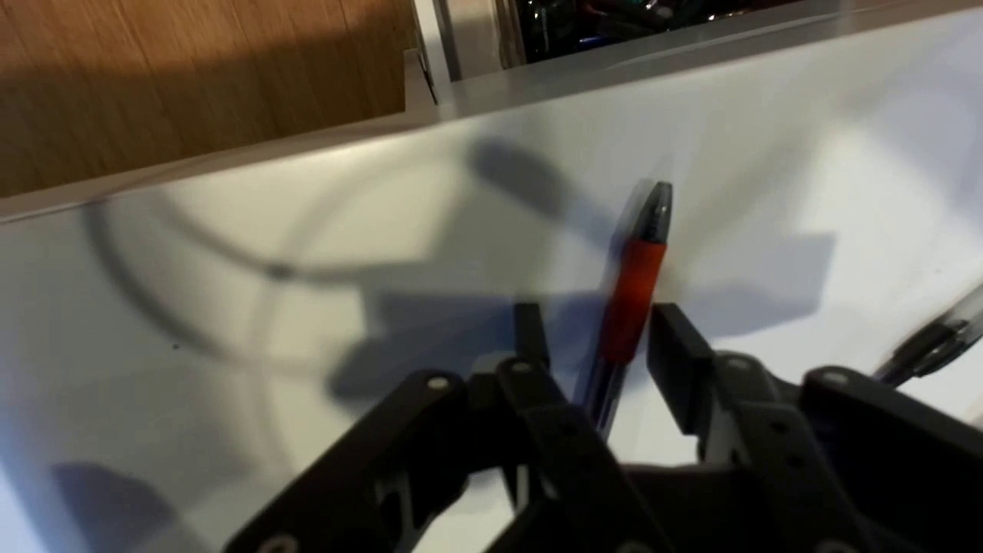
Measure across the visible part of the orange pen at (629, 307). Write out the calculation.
Real span ≈ 1.2 cm
Edges: (608, 301), (648, 314)
Span in the image = √((648 − 608)² + (314 − 301)²) = 42 px
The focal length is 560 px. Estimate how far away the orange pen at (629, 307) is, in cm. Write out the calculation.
Distance from the camera = focal length × real span ÷ span in the image = 560 × 1.2 ÷ 42 = 16.0 cm
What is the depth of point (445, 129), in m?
0.143
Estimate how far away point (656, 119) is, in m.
0.149
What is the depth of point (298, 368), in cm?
16.7
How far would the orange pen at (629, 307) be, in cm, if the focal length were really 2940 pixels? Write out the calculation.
Distance from the camera = focal length × real span ÷ span in the image = 2940 × 1.2 ÷ 42 = 84.0 cm
